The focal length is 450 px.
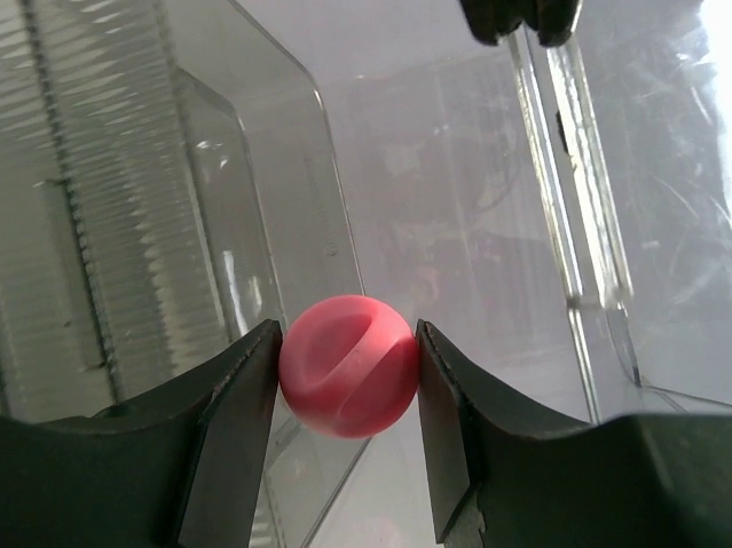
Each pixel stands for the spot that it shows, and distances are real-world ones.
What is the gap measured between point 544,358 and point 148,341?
26.1 cm

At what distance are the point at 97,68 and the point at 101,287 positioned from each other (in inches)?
3.10

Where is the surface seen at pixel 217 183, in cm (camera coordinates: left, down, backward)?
(9.8, -6.0, -29.7)

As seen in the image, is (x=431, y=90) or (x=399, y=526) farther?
(x=399, y=526)

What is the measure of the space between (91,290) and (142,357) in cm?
3.1

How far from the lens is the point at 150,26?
6.13 inches

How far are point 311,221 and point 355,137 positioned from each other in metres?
0.070

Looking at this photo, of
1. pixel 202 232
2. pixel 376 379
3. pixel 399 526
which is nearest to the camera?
pixel 376 379

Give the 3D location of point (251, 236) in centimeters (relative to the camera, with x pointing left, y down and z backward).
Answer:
(8.1, -2.7, -32.0)

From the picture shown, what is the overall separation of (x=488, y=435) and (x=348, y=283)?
27.7cm

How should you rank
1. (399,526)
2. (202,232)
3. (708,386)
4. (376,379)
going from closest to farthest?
(376,379), (202,232), (708,386), (399,526)

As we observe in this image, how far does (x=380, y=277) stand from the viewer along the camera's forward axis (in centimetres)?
33.6

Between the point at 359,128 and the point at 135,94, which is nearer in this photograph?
the point at 135,94

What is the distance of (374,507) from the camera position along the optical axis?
1.325 feet

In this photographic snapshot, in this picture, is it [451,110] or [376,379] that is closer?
[376,379]

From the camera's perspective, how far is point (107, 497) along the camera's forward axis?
0.177ft

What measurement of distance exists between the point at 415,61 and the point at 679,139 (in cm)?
19.2

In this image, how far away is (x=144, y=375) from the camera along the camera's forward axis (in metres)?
0.159

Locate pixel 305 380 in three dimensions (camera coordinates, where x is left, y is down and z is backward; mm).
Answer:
(16, 29, -120)

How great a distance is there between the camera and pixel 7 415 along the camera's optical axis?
172 millimetres

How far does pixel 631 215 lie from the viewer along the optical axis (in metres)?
0.320

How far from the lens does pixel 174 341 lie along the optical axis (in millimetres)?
157

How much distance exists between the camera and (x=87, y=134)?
16.1cm
